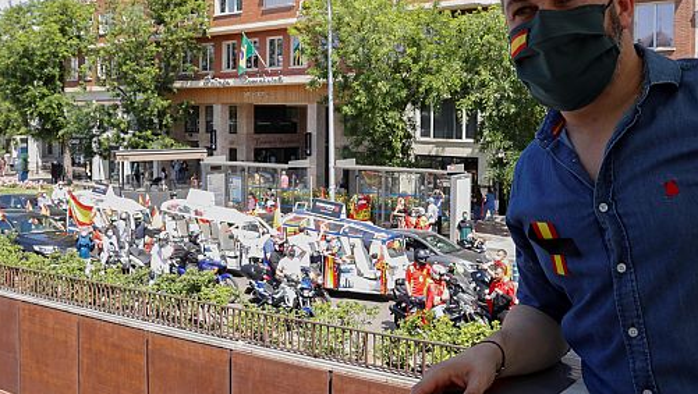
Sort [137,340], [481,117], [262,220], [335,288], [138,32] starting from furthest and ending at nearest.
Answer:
[138,32] > [481,117] > [262,220] > [335,288] > [137,340]

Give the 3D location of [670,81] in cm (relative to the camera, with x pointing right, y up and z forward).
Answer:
(69, 25, 160)

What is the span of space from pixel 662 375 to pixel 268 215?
69.7ft

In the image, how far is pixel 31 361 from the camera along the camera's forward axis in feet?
40.3

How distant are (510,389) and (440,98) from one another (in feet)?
84.4

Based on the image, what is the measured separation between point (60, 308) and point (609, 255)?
38.0ft

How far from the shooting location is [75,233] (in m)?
21.6

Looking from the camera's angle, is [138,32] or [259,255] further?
[138,32]

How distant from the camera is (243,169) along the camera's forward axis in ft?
93.5

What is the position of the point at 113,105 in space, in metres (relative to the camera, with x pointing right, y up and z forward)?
(-13.74, 5.37, 43.29)

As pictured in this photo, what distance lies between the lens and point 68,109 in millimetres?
42943

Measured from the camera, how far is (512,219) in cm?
197

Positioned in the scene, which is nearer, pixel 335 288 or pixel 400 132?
pixel 335 288

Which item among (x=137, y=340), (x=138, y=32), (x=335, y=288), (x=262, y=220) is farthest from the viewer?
(x=138, y=32)

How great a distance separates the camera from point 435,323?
9.66m

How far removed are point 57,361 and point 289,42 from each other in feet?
88.9

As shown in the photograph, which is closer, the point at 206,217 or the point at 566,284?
the point at 566,284

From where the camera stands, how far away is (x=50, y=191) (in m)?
38.1

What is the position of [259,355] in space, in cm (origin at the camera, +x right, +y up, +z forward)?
(-112, -199, 956)

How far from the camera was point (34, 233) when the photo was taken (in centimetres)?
2131

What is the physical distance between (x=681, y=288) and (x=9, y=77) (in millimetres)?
48207

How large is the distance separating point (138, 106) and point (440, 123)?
1759 cm

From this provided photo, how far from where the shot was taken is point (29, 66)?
43.4 meters
